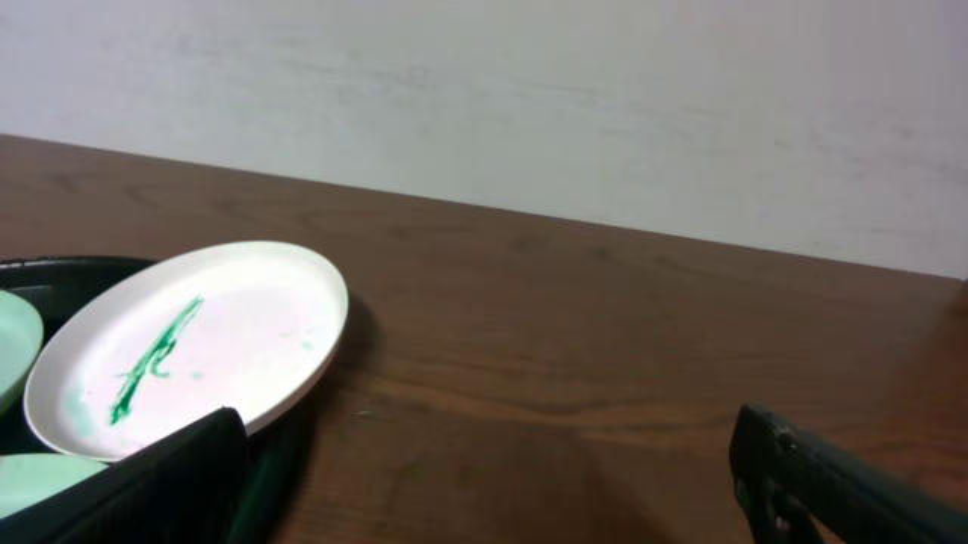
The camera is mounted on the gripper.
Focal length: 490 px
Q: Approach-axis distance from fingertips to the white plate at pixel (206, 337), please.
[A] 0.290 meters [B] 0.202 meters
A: B
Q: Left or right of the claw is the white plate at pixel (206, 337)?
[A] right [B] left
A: B
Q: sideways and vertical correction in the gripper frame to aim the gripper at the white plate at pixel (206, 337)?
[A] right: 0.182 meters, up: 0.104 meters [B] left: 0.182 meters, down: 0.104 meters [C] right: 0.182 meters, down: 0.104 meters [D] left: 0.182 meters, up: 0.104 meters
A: B
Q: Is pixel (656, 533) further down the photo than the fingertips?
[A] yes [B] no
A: A
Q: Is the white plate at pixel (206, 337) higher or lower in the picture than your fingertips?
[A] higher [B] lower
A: A
